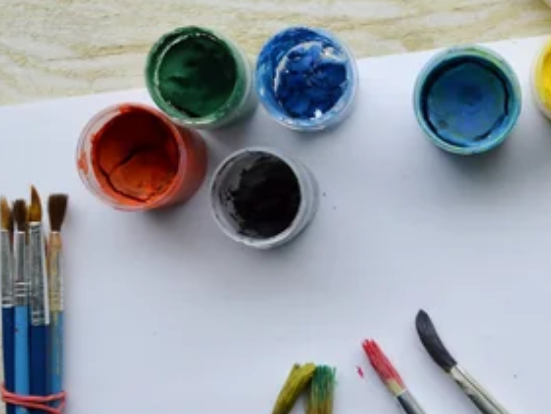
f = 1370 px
is the paint jar @ column 140, row 157 thinner than 0.7 in across

No.

Tell me the width of the green paint jar @ column 199, row 79 in the real world. Report lengths in inches.

1.6 in.

the depth at the green paint jar @ column 199, row 79? Report lengths in inches.

18.1 in.

Estimate the distance from the camera to the paint jar @ column 140, row 157. Report lengths in inches.

18.4 in.

